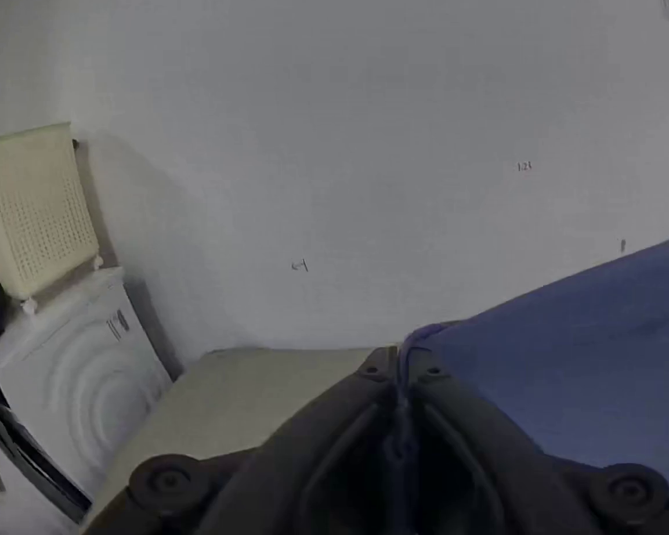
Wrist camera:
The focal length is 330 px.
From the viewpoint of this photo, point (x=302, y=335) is 1049 mm away.
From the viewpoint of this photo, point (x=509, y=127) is 673 mm away.
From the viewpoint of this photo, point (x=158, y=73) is 789 mm away.
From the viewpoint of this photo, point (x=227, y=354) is 1055 mm away.
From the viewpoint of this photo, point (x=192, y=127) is 840 mm away.
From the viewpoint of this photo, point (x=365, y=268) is 909 mm away.
